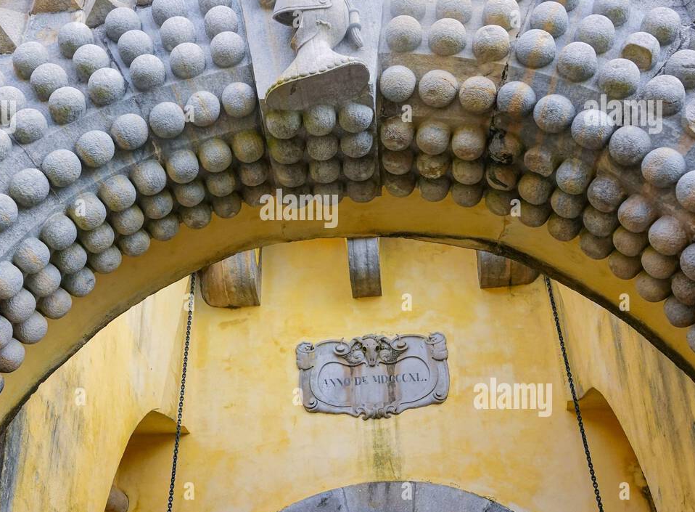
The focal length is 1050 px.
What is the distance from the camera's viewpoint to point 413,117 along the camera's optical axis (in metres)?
3.00

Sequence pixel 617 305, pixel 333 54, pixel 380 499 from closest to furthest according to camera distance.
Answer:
pixel 333 54, pixel 617 305, pixel 380 499

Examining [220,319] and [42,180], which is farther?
[220,319]

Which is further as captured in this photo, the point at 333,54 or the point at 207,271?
the point at 207,271

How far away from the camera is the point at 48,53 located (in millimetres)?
3043

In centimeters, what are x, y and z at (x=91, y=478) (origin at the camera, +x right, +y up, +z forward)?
(-123, -107, 502)

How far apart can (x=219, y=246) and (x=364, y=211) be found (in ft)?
1.68

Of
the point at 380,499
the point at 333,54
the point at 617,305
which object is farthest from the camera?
the point at 380,499

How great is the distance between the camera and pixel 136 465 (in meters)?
6.63

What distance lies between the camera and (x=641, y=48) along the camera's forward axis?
112 inches

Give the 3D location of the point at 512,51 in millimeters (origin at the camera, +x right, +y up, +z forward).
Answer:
(454, 563, 2910)

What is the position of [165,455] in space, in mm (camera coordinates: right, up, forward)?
(-1161, -1269, 6654)

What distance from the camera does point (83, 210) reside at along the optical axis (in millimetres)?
2938

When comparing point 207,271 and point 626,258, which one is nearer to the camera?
point 626,258

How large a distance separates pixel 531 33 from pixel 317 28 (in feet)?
1.91

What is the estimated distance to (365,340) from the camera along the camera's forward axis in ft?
22.2

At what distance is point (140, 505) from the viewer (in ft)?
21.4

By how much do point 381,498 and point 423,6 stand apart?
3.96 m

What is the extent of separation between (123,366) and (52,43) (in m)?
2.68

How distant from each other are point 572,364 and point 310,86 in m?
3.91

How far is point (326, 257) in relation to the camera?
719cm

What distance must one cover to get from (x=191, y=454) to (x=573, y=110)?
14.5 feet

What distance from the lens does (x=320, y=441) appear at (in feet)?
21.4
